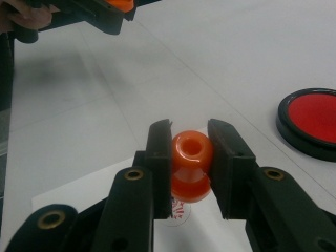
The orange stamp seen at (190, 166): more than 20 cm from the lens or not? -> No
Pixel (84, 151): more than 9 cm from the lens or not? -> Yes
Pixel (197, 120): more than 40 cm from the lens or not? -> No
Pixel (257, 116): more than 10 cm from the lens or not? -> Yes
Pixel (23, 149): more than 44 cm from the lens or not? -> No
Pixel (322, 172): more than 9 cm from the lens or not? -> Yes
